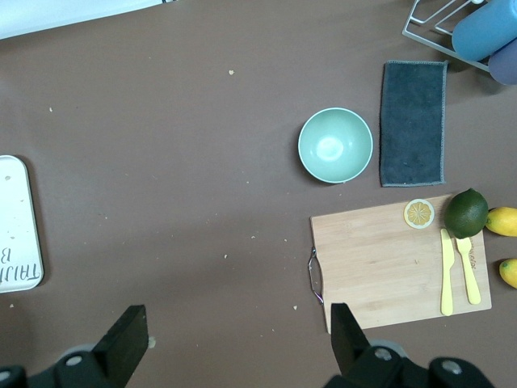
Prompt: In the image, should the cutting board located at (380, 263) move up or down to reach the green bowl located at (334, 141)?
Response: up

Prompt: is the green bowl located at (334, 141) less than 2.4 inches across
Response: no

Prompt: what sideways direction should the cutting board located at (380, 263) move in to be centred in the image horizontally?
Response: left

